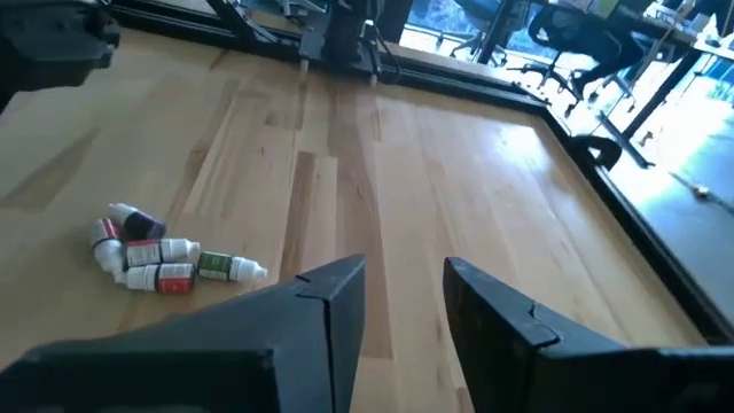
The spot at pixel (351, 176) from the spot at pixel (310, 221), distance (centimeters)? Approx. 9 centimeters
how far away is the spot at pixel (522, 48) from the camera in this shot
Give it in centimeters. Approx. 327 centimeters
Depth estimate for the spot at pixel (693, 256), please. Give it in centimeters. Approx. 206 centimeters
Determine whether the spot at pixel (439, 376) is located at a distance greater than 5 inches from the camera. Yes
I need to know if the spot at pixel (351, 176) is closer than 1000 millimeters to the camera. Yes
